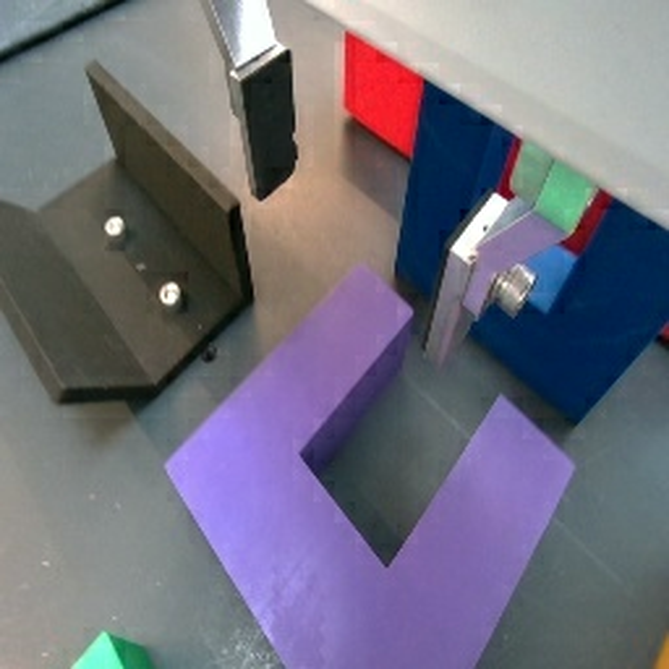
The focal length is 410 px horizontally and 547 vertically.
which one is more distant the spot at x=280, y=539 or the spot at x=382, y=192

spot at x=382, y=192

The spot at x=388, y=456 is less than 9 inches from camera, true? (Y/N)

Y.

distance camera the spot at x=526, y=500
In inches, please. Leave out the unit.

5.2

